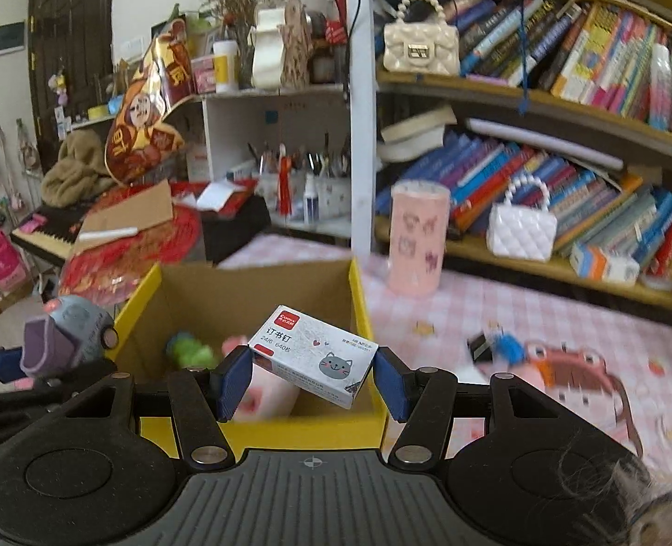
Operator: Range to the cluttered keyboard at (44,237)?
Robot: 0.723 m
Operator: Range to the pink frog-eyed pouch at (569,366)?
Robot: 0.379 m
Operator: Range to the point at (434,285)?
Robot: 0.523 m
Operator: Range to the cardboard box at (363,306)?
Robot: 0.308 m
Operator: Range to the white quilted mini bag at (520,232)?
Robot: 0.530 m
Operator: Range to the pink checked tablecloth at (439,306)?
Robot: 0.503 m
